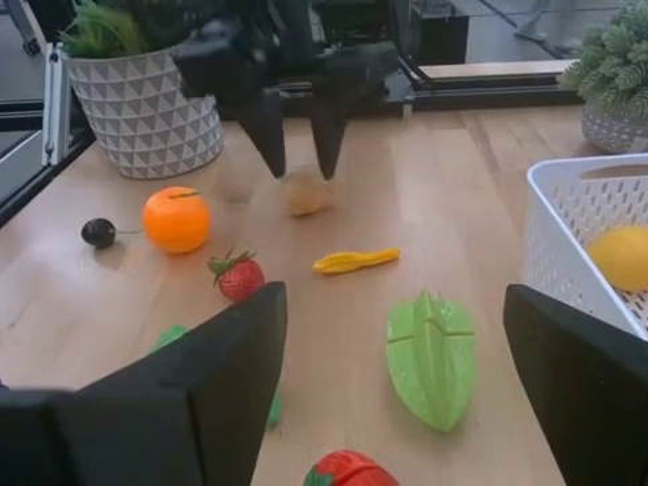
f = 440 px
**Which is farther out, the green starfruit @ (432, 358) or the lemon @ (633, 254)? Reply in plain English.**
The lemon sits farther back.

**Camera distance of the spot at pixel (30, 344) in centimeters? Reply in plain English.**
That's 30.7 centimeters.

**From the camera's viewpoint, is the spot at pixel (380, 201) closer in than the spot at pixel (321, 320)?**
No.

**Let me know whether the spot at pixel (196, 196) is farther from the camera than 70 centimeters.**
No.

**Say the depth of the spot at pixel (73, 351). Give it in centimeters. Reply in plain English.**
Roughly 29.9 centimeters.

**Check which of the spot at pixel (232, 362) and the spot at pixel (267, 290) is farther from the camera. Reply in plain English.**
Probably the spot at pixel (267, 290).

